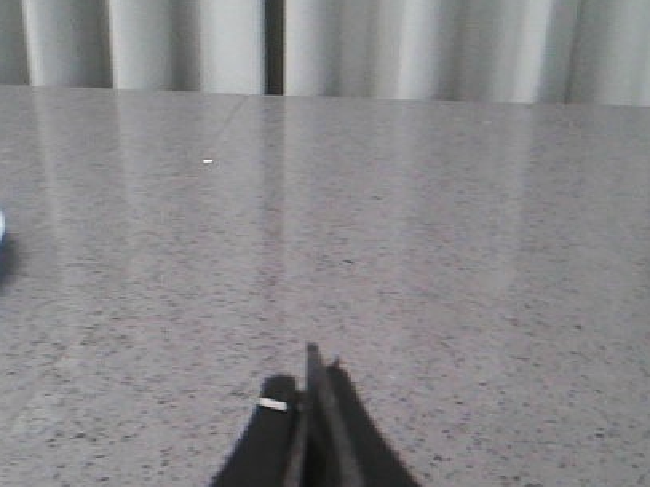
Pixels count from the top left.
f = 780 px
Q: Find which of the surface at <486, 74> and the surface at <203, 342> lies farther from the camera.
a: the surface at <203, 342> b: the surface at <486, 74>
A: b: the surface at <486, 74>
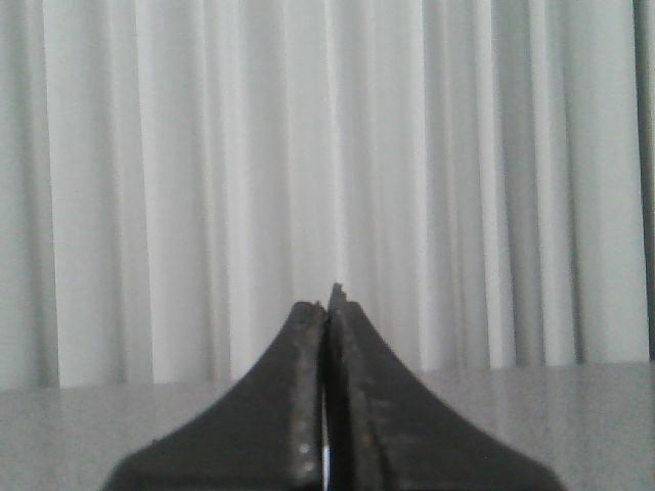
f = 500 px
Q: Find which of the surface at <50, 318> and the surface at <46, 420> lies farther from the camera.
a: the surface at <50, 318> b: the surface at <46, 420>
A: a: the surface at <50, 318>
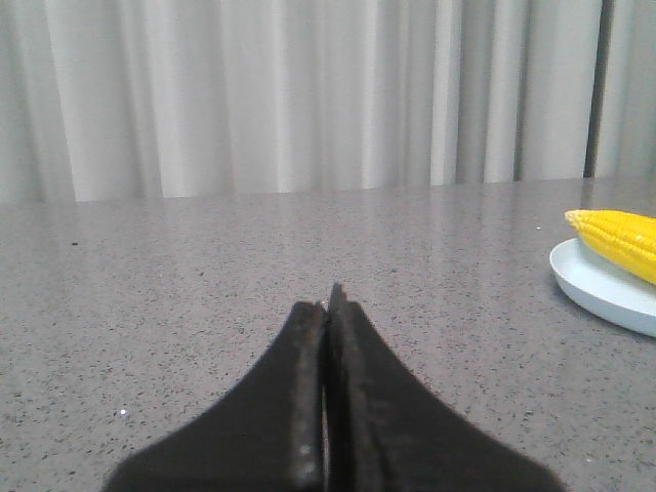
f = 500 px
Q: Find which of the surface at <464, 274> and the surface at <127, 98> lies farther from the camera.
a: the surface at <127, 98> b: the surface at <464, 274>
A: a: the surface at <127, 98>
